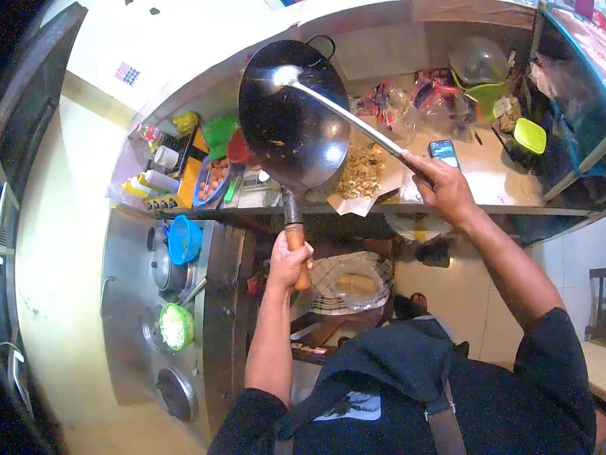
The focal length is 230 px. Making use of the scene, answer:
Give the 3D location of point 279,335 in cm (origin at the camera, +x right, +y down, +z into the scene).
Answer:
(-4.9, 20.3, 41.0)

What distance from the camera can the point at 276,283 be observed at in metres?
0.427

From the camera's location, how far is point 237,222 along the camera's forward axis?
1.110 meters

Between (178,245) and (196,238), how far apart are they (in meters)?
0.106

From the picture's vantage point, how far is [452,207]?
292mm

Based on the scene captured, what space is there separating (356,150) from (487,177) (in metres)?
0.418

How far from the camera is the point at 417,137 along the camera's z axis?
61.0cm

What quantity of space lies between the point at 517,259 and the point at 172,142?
1.291 meters

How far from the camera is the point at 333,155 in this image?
0.593m

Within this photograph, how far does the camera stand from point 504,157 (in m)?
0.481

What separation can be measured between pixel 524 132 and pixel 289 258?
66.4cm

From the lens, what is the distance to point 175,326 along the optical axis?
0.883 m

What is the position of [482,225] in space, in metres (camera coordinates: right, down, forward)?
(0.261, -0.003, 0.269)

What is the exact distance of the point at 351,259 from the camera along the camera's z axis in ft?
3.235

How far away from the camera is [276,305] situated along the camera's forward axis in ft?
1.404

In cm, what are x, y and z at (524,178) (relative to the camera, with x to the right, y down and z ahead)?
(63.8, -14.8, 43.9)

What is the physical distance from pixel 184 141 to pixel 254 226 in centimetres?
58.5

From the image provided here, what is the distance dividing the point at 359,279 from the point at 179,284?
0.869 meters
